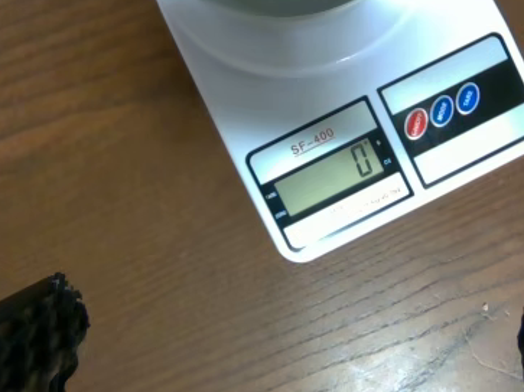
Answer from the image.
**Is the white scale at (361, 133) inside 8 centimetres of the manipulator's finger tips?
[A] Yes
[B] No**
B

**Is the display inside 20 centimetres of the manipulator's finger tips?
[A] Yes
[B] No**
A

